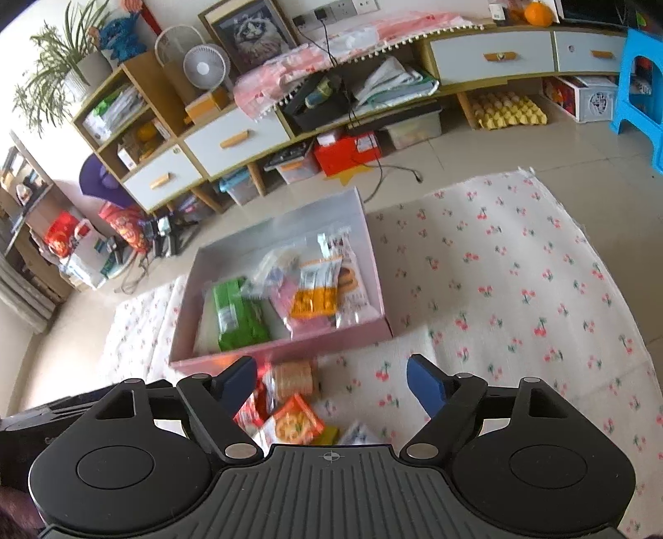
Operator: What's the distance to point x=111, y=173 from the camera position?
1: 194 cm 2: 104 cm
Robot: 2
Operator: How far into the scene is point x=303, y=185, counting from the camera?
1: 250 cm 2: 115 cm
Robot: 2
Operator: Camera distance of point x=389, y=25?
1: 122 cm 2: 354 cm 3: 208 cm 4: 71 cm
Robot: 4
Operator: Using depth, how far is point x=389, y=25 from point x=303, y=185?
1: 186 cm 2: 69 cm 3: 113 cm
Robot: 2
